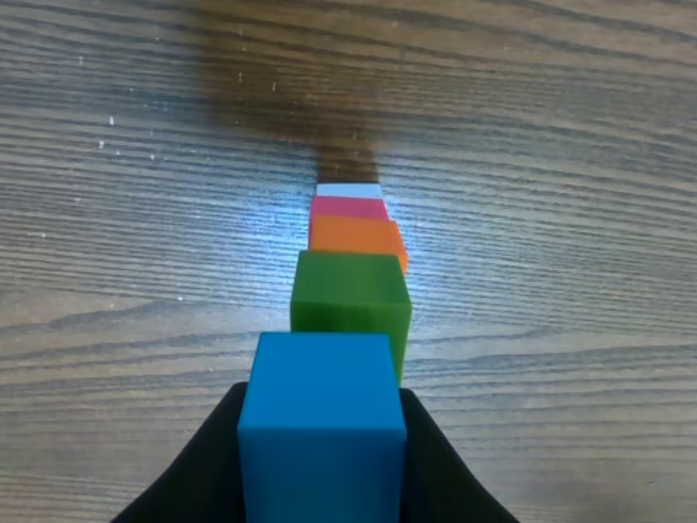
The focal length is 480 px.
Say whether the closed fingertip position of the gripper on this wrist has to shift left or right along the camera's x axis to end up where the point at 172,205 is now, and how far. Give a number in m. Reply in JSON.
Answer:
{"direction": "left", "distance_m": 0.068}

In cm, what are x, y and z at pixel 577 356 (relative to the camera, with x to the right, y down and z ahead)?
(10.9, 4.5, 23.2)

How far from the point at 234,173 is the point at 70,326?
0.110 meters

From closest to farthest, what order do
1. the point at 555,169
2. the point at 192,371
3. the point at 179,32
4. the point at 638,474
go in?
1. the point at 179,32
2. the point at 555,169
3. the point at 192,371
4. the point at 638,474

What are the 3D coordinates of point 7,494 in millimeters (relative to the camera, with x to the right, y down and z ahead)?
(-195, 134, 258)

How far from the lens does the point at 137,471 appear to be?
253 millimetres

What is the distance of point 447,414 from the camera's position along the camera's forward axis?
243 mm

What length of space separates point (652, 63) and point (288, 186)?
5.63 inches

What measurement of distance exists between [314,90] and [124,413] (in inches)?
7.26

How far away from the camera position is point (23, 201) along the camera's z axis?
0.190 meters

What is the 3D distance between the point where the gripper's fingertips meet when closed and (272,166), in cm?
11.7

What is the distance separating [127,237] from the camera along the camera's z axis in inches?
7.81

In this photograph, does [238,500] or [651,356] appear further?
[651,356]

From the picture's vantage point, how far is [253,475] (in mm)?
73

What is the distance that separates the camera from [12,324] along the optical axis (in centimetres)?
21.3

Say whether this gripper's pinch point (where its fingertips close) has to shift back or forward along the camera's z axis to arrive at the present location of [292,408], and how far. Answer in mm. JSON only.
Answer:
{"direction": "back", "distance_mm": 24}

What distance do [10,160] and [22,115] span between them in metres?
0.020

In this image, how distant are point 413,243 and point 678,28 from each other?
12.1cm

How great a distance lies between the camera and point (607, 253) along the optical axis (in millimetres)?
211

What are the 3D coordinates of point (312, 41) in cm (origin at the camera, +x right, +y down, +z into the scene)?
(-1.3, -8.0, 17.2)

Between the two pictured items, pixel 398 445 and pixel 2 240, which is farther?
pixel 2 240

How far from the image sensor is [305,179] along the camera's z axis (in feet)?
0.631

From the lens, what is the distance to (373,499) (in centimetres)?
6.3

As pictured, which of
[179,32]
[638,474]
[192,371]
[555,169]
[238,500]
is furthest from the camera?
[638,474]

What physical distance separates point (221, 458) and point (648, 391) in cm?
24.5

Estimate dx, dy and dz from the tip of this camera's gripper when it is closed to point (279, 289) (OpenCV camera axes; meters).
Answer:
(-0.026, -0.019, 0.113)

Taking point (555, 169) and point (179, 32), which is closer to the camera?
point (179, 32)
